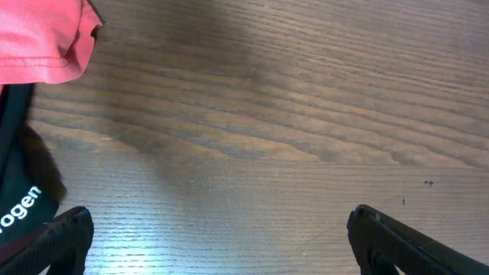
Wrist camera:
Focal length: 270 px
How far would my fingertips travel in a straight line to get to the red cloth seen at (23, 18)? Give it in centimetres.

18.6cm.

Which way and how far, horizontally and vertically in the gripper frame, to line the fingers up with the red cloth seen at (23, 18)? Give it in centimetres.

13.1cm to the left, 5.6cm up.

